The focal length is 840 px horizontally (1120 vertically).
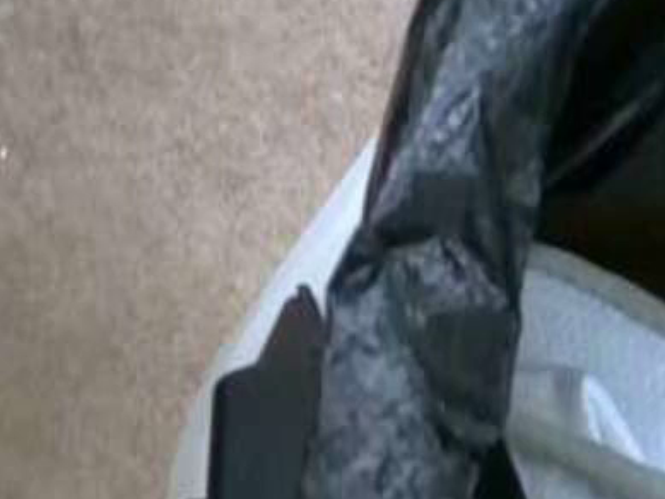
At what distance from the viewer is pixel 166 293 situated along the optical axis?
0.524m

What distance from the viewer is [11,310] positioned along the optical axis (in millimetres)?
475

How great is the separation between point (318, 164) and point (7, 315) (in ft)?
0.799

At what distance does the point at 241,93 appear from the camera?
620 millimetres

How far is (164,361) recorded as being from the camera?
504 mm

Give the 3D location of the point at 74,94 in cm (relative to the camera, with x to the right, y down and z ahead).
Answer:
(-17.4, -7.8, 55.8)

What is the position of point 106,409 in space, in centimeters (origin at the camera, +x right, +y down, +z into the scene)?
(-13.2, 6.9, 47.5)

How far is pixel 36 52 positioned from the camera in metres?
0.560

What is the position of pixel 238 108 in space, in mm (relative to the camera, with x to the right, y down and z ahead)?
(-70, -76, 613)

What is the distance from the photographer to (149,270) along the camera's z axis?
52.7 centimetres

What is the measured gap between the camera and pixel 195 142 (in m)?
0.584

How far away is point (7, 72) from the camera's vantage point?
0.543m

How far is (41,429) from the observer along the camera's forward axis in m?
0.453
